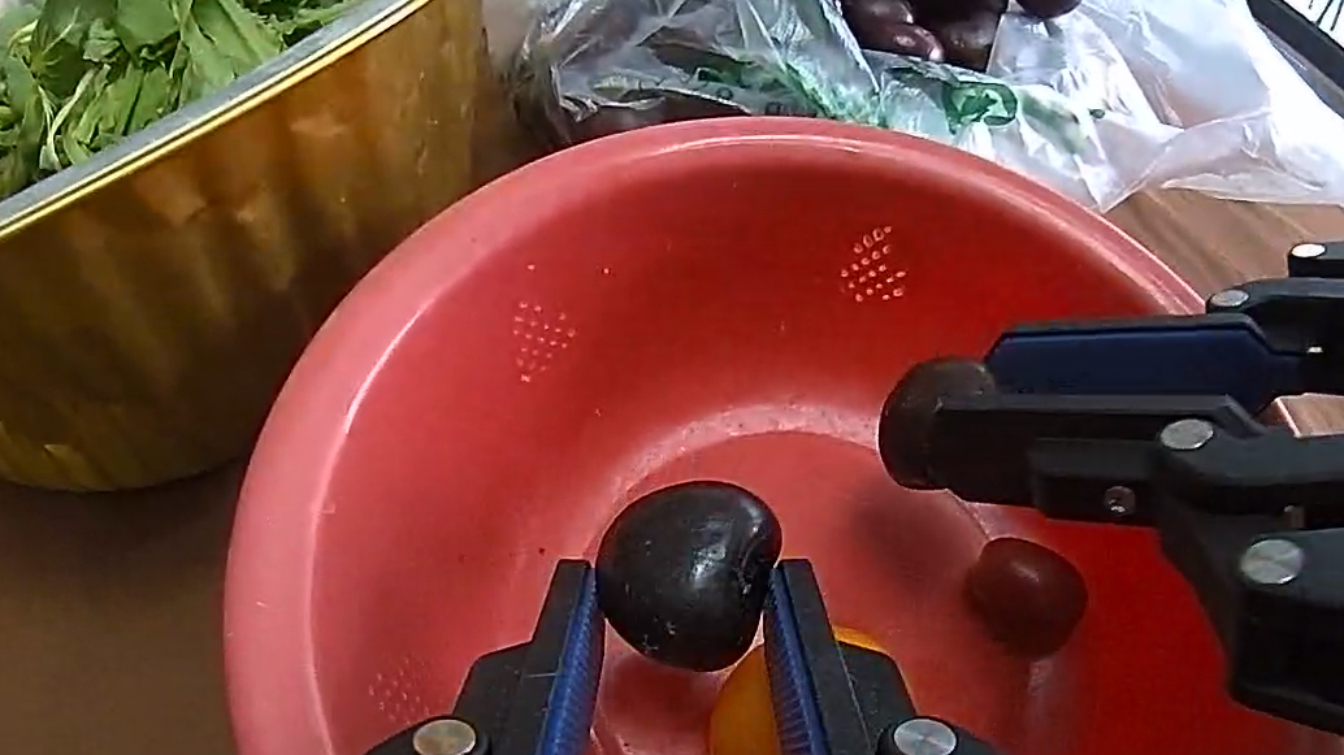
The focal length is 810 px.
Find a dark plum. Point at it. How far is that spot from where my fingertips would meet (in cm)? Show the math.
Where the fingertips would meet: at (679, 598), depth ≈ 13.1 cm
Dark plum: at (692, 571), depth ≈ 11.7 cm
Forward = object depth - fingertip depth = 11.7 - 13.1 = -1.4 cm
Right of the fingertips ≈ 0.2 cm
Down from the fingertips ≈ -0.8 cm
Straight-line distance = √(forward² + right² + down²) = √((-1.4)² + 0.2² + (-0.8)²) = 1.6 cm
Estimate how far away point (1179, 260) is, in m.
0.243
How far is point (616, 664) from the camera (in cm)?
15.2
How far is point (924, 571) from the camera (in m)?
0.170
